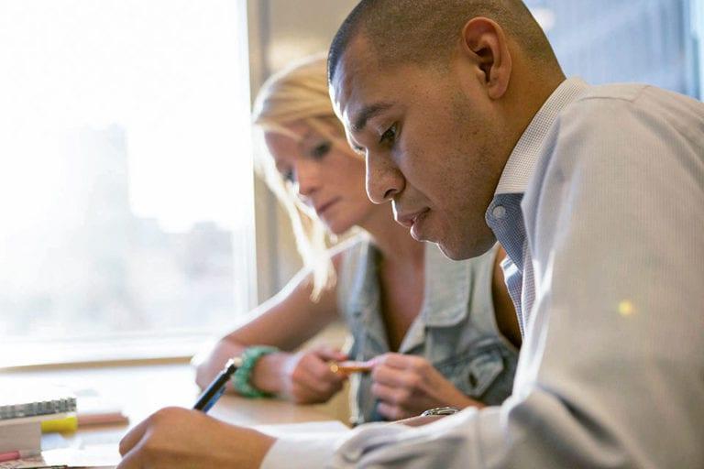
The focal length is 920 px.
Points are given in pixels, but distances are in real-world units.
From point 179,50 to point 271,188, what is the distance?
1.82 feet

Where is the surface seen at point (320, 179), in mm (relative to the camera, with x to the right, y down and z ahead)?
(-69, -120, 2029)

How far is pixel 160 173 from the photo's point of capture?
278 centimetres

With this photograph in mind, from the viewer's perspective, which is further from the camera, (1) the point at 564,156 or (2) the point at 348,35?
(2) the point at 348,35

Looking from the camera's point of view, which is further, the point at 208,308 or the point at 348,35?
the point at 208,308

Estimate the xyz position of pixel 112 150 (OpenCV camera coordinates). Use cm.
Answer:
(-71, -25, 275)

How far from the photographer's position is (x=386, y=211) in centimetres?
199

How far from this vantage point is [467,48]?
0.90m

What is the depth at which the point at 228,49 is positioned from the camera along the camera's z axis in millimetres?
2775

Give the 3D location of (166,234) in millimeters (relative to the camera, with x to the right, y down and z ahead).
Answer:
(-561, -1, 2795)

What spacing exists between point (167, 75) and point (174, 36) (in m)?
0.12

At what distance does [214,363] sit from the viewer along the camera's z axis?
2.01 metres

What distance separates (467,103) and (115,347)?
2101 mm

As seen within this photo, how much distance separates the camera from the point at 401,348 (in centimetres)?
180

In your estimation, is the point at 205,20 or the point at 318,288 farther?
the point at 205,20

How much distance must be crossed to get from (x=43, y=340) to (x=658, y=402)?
2454mm

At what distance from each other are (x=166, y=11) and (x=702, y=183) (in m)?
2.31

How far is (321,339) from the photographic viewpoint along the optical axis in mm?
2592

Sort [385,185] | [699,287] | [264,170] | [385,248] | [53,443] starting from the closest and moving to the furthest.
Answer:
[699,287] < [385,185] < [53,443] < [385,248] < [264,170]

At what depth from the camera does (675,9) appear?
3.00 meters

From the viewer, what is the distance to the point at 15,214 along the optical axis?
2.71 m

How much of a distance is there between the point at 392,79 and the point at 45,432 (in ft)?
2.89

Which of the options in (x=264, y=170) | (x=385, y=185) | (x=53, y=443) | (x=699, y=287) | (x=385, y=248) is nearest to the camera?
(x=699, y=287)
